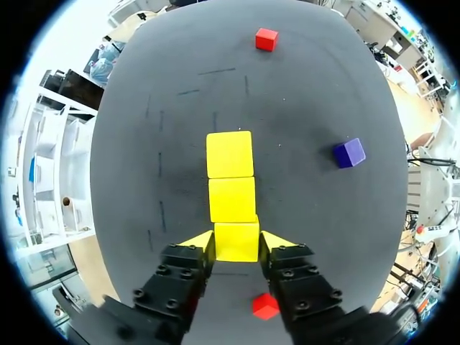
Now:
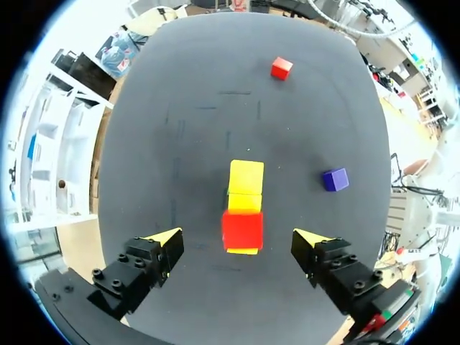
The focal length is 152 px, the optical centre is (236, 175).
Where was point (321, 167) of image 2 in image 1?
[330, 141]
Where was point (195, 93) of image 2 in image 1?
[175, 80]
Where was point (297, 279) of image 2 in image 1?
hidden
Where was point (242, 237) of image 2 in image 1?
moved
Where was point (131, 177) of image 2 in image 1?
[118, 181]
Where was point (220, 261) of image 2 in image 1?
[223, 266]
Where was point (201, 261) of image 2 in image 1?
hidden
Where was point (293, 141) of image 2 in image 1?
[292, 113]
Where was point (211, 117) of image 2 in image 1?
[193, 101]
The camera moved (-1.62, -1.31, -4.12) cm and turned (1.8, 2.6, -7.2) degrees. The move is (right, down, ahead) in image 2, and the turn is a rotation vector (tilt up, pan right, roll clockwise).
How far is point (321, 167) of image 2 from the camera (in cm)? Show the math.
Same point in image 1: (330, 141)
Lens distortion: too large to triangulate
Depth ≈ 22.5 cm
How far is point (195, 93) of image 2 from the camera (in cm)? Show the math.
Same point in image 1: (175, 80)
Lens distortion: too large to triangulate
Depth ≈ 24.3 cm
